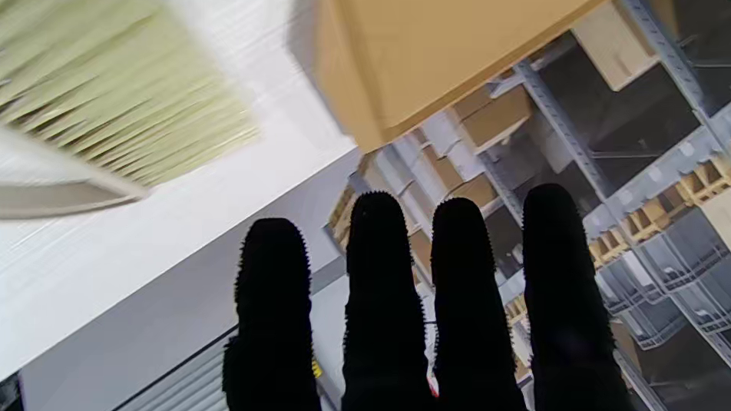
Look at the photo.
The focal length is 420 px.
Q: Tell me the distance from the viewpoint to the surface at <338, 51>. Reply in plain English.
A: 23.6 centimetres from the camera.
Q: Tell me the distance between the camera and the surface at <279, 149>. Reply in plain English.
A: It's 32.5 centimetres away.
Q: need distance the surface at <354, 98> to the surface at <338, 51>
Reply in plain English.
A: Roughly 5.2 centimetres in a straight line.
Q: Could you estimate how far the surface at <147, 35> is from the camera? Reply in plain English.
A: Depth: 19.0 centimetres.
Q: Given 12 centimetres, is the surface at <162, 9> nearer the camera than that? (yes/no)
A: no
Q: Report the point-to-point distance between the surface at <233, 2> and the surface at <279, 149>. Reply in plain English.
A: ~13.5 centimetres
Q: Is the surface at <233, 2> at a shallower depth than the surface at <687, 274>? (yes/no)
A: yes
